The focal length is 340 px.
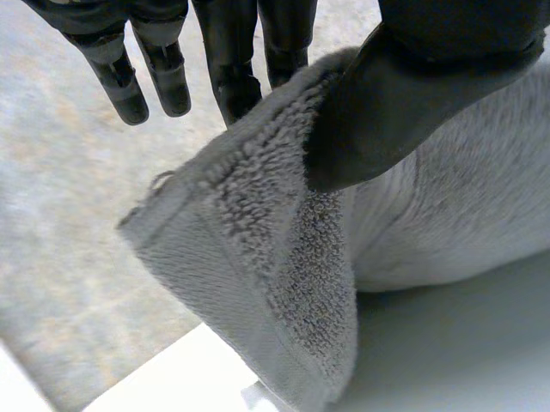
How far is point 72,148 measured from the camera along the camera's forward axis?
56.3 centimetres

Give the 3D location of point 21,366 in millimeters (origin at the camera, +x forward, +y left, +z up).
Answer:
(531, 404, -250)

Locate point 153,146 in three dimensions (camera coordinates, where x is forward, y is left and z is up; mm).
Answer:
(607, 221, 113)

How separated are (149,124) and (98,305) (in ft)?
1.076

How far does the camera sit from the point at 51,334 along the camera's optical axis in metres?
0.548

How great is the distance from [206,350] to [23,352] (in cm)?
29.9

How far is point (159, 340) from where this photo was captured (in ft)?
1.978

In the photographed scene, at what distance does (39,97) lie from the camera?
54.8cm

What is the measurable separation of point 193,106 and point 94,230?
11.17 inches

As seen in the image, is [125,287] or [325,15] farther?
[325,15]

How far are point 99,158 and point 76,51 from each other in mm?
181

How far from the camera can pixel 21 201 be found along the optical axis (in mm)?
538

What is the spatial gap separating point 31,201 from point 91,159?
114mm

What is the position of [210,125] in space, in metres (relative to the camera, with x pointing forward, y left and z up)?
(0.642, 0.123, 0.159)

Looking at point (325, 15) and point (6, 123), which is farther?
point (325, 15)

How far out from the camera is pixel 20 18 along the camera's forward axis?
0.538 m

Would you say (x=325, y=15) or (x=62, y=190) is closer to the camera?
(x=62, y=190)

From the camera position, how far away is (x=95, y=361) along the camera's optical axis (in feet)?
1.866

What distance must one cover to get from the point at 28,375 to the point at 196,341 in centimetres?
26.6

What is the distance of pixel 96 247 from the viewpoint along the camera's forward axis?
57.3 cm

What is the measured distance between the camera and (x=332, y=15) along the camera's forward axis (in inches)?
28.95
